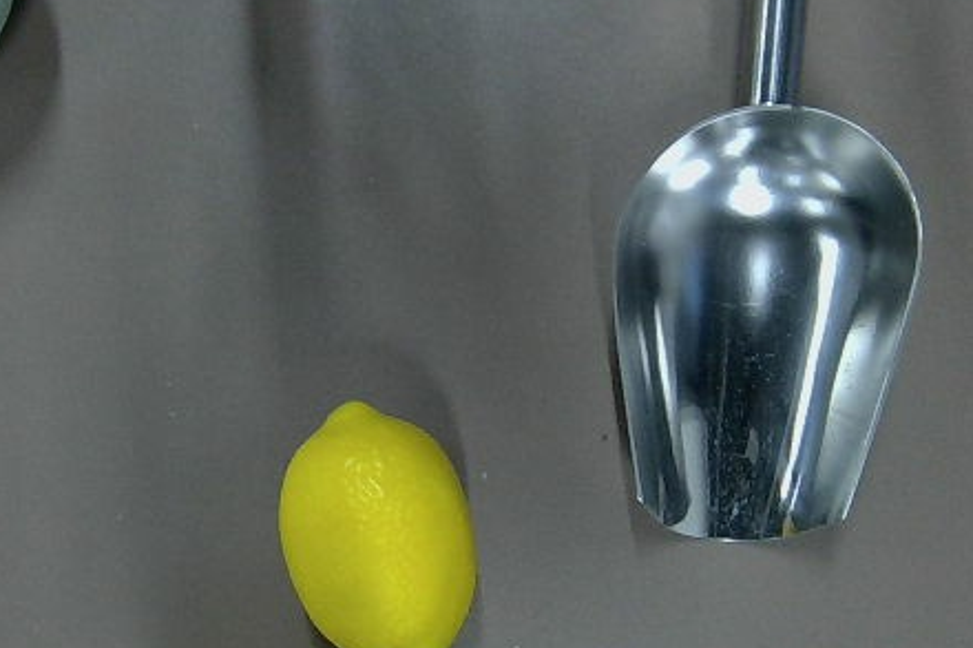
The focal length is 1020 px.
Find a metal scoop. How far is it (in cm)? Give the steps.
Position in the image: (770, 228)
Edges: (632, 194), (915, 204)
Size in pixels = √((915 − 632)² + (204 − 194)²) = 283 px
Actual size ≈ 8.8 cm
Distance = focal length × actual size ÷ size in pixels = 1020 × 8.8 ÷ 283 = 31.7 cm
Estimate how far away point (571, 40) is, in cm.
38.5
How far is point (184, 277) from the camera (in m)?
0.397
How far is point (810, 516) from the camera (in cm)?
34.7
